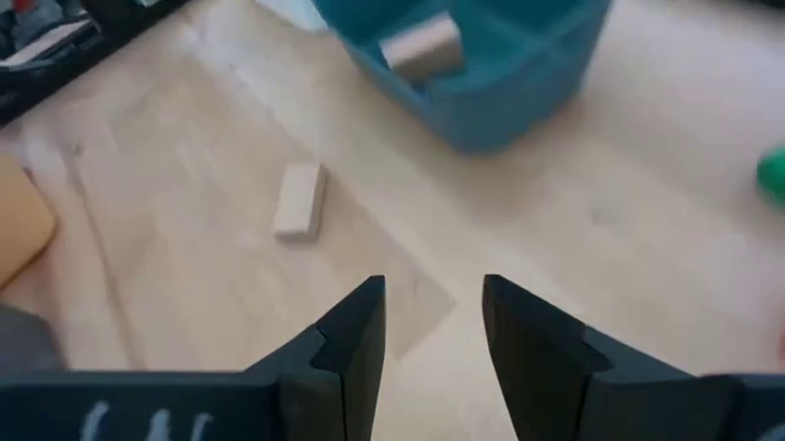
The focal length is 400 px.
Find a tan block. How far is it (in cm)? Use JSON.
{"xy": [301, 200], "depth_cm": 28.4}
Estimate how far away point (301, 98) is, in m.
0.36
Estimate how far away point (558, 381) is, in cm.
6.5
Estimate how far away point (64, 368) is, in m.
0.28
